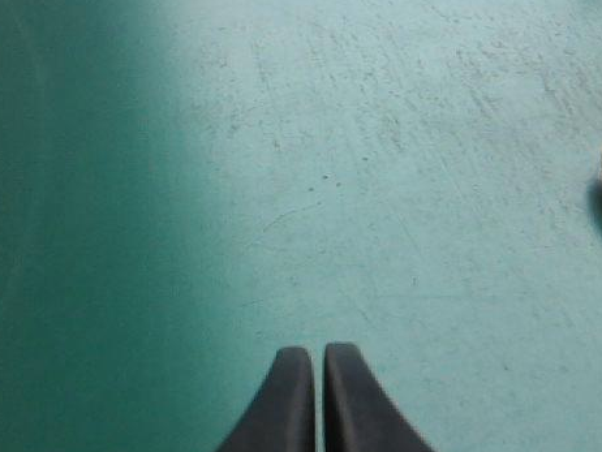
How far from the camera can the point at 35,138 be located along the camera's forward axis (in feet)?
1.373

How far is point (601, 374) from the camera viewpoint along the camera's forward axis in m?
0.291

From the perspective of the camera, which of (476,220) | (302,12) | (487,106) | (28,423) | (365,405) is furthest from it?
(302,12)

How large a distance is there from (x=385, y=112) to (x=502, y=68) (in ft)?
0.328

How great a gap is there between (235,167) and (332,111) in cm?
8.3

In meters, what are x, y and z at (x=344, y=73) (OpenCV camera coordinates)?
(0.031, -0.109, 0.461)

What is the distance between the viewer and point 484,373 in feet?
0.962

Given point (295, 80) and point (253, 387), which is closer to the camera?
point (253, 387)

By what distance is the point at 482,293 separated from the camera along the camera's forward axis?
0.324 m

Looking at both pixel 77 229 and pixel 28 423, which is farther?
pixel 77 229

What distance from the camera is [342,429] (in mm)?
88

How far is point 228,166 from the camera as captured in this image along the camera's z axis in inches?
15.58

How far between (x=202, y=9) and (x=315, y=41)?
0.104 m

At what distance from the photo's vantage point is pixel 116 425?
28.1cm

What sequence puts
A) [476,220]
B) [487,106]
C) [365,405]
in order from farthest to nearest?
[487,106]
[476,220]
[365,405]

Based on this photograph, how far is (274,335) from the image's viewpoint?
0.310 metres

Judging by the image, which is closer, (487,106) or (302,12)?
(487,106)

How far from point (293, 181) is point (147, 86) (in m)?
0.145

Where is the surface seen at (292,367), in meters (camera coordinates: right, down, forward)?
(-0.001, 0.023, 0.105)

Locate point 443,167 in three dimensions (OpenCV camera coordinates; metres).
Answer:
(0.087, -0.036, 0.390)

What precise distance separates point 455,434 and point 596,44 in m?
0.337

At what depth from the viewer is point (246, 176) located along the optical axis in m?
0.389

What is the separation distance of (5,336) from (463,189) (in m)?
0.256
